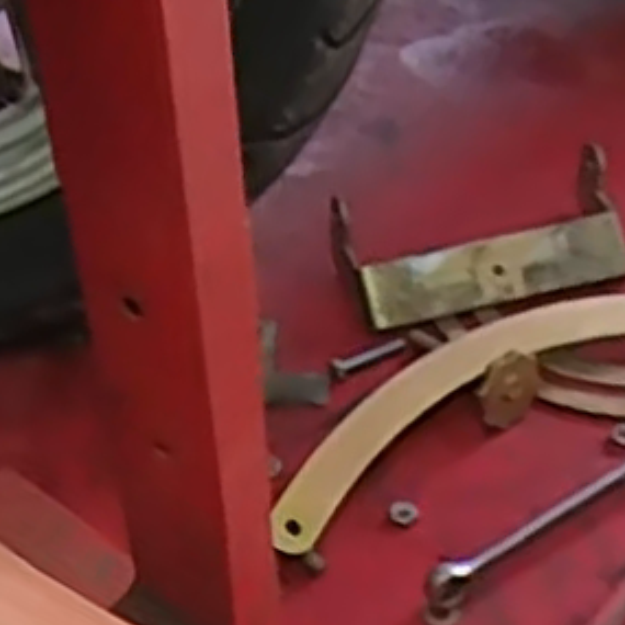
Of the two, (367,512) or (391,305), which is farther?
(391,305)

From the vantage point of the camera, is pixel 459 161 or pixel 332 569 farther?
pixel 459 161

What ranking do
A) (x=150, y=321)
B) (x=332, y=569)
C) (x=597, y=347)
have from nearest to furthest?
(x=150, y=321)
(x=332, y=569)
(x=597, y=347)

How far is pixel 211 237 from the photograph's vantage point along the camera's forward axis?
280 millimetres

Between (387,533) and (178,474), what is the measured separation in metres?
0.221

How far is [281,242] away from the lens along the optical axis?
674 mm

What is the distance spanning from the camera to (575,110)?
0.754 m

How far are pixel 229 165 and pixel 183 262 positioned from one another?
23 mm

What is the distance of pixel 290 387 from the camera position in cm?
60.6

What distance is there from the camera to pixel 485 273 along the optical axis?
0.629 m

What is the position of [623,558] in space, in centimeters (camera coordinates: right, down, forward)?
(12.1, 9.5, 54.5)

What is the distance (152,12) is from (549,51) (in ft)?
1.929

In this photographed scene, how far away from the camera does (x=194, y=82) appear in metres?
0.256

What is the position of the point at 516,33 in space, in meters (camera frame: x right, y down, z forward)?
(0.122, -0.166, 0.812)

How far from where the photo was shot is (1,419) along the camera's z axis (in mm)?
598

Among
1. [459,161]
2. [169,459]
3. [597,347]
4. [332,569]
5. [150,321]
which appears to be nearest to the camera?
[150,321]

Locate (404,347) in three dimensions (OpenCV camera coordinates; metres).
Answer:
(0.041, 0.016, 0.616)

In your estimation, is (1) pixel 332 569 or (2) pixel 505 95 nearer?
(1) pixel 332 569

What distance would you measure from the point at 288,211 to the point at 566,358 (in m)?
0.167

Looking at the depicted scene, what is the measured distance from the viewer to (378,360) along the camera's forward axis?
0.613 m

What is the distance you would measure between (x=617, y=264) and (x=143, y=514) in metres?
0.337

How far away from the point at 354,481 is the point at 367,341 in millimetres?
81

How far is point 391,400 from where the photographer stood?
1.885ft
